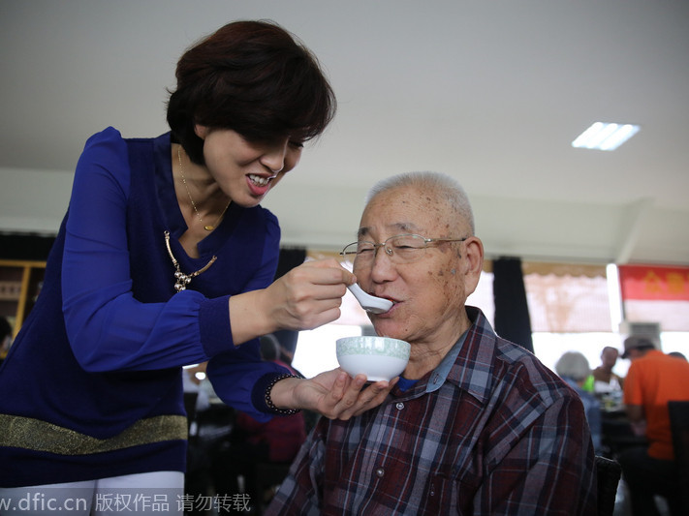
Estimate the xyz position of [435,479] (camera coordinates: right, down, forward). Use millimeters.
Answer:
(230, 561, 1194)

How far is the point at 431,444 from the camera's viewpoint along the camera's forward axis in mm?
1263

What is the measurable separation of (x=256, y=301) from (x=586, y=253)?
8.20 meters

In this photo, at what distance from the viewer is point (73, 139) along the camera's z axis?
233 inches

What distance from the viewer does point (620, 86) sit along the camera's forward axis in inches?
185

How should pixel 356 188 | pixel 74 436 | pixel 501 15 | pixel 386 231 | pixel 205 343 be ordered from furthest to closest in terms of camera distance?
pixel 356 188 > pixel 501 15 > pixel 386 231 > pixel 74 436 > pixel 205 343

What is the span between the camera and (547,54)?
13.8ft

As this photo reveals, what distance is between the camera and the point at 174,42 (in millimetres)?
4138

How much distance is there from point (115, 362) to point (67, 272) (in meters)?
0.24

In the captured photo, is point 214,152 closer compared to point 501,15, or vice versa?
point 214,152

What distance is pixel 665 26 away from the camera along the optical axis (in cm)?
392

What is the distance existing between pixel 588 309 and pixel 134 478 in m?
8.11

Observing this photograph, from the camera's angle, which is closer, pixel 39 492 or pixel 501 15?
pixel 39 492

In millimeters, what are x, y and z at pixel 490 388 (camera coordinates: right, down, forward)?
(393, 351, 1269)

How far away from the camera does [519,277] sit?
7681mm

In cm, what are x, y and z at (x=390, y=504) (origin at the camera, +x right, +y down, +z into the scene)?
(12, 63, 121)

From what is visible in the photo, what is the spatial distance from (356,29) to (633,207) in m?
6.04

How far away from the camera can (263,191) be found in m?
1.23

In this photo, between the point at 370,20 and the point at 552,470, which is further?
the point at 370,20

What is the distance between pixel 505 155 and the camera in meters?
6.11

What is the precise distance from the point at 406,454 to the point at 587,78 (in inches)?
179

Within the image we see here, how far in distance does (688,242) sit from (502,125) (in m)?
5.20

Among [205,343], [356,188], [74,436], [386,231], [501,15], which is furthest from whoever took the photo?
[356,188]
